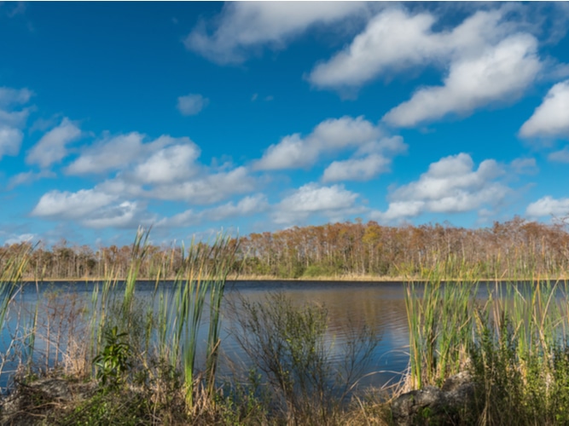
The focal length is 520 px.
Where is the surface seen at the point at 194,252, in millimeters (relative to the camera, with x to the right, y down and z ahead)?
(-1111, 490, 6368)

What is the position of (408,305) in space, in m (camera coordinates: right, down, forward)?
(1.96, 1.47, 8.14)

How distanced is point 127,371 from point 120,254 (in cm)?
233

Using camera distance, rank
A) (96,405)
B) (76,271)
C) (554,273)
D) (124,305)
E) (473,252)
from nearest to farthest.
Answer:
(96,405) < (124,305) < (554,273) < (473,252) < (76,271)

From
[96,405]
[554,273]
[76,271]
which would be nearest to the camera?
[96,405]

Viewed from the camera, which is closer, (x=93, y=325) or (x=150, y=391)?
(x=150, y=391)

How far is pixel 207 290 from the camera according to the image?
6362mm

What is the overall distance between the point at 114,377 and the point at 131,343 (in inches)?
29.3

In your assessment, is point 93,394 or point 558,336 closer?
point 93,394

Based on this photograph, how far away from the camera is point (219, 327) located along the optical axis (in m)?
6.11

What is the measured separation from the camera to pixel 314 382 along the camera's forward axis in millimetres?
5246

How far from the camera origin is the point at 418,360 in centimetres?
728

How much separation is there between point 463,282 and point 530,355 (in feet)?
6.82

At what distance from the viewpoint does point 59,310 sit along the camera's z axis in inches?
326

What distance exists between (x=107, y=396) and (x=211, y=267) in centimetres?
190

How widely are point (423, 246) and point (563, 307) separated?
69131 millimetres

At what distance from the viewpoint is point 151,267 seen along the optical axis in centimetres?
660

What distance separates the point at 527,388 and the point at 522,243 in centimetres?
273

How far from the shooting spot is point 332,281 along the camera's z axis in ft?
211

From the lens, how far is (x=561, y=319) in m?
6.69

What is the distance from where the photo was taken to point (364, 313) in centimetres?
2231

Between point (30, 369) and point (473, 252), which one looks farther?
point (473, 252)

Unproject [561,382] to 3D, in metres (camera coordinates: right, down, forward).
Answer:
(2.43, 1.49, 4.49)
